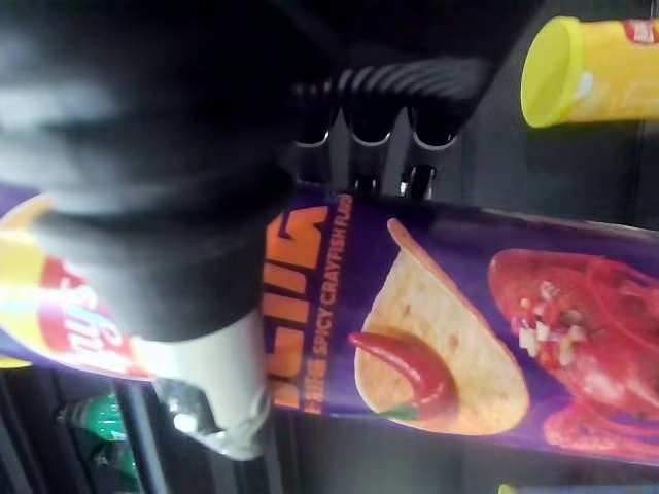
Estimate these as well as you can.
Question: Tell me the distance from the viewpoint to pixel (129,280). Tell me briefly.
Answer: 53 mm.

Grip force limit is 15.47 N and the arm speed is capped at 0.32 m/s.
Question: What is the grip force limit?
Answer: The grip force limit is 15.47 N.

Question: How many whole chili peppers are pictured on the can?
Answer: One

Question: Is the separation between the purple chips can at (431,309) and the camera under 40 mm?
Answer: nope

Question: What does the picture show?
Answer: A black gripper part with a pale tip is in front of a purple Lay's spicy crayfish flavour can, with a yellow container and green items nearby on a dark surface.

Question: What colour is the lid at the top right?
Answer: Yellow

